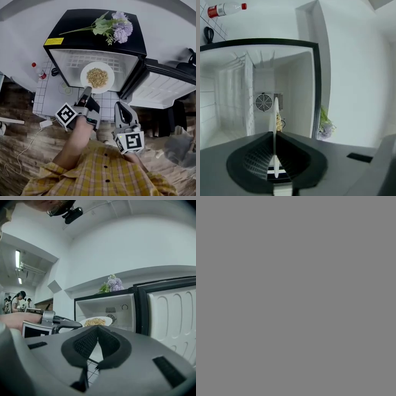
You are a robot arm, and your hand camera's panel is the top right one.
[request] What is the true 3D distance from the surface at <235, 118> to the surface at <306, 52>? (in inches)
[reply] 17.1
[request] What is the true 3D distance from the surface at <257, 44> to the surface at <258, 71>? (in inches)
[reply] 7.8
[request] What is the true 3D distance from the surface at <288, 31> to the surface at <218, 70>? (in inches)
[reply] 21.6
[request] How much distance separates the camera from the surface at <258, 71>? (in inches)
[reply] 13.6
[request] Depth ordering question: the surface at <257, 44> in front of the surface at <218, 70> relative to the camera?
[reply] Yep
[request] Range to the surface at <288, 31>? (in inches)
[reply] 19.8
